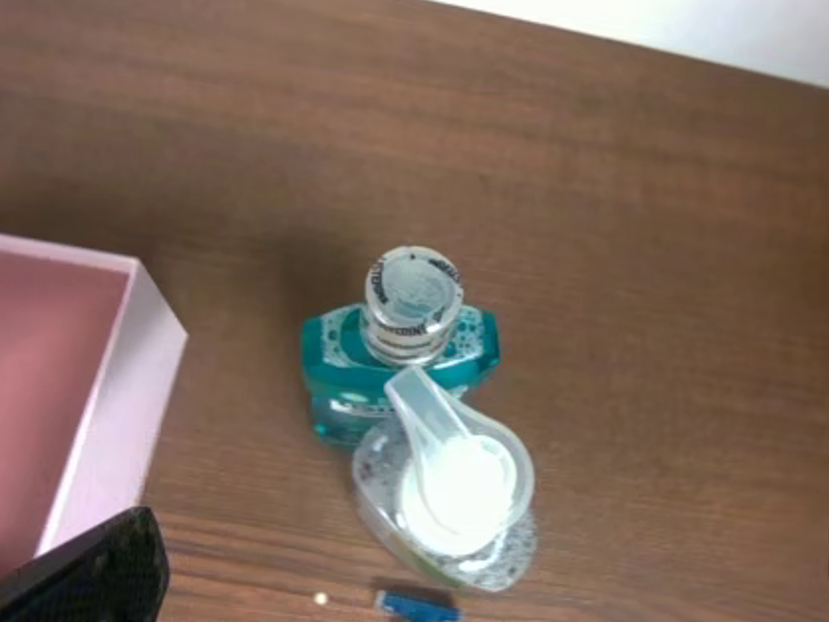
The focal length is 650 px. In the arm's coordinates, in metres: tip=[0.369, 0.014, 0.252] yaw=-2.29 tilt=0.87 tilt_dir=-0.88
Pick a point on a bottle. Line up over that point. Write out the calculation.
Bottle: at (442, 467)
Going straight down, the gripper lands at: (378, 581)
Error right in the image: about 0.008 m
Error up in the image: about 0.029 m
Image right, in the arm's axes = (cos(yaw), sin(yaw)) = (cos(-2.29), sin(-2.29)) = (-0.659, -0.752)
Image up, in the arm's axes = (-sin(yaw), cos(yaw)) = (0.752, -0.659)
Move = error right * image right + error up * image up = 0.008 * (-0.659, -0.752) + 0.029 * (0.752, -0.659) = (0.017, -0.025) m
New position = tip + move = (0.369, 0.014) + (0.017, -0.025) = (0.386, -0.011) m
Distance to move = sqrt(0.017^2 + (-0.025)^2) = 0.030 m
Lined up before the move (within 0.02 m)? 0.030 >= 0.02, so no
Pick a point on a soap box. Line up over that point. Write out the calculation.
Soap box: at (12, 332)
Going straight down, the gripper lands at: (378, 581)
Error right in the image: about -0.202 m
Error up in the image: about 0.120 m
Image right, in the arm's axes = (cos(yaw), sin(yaw)) = (cos(-2.29), sin(-2.29)) = (-0.659, -0.752)
Image up, in the arm's axes = (-sin(yaw), cos(yaw)) = (0.752, -0.659)
Move = error right * image right + error up * image up = -0.202 * (-0.659, -0.752) + 0.120 * (0.752, -0.659) = (0.223, 0.073) m
New position = tip + move = (0.369, 0.014) + (0.223, 0.073) = (0.592, 0.087) m
Distance to move = sqrt(0.223^2 + 0.073^2) = 0.235 m
Lined up before the move (within 0.02 m)? 0.235 >= 0.02, so no
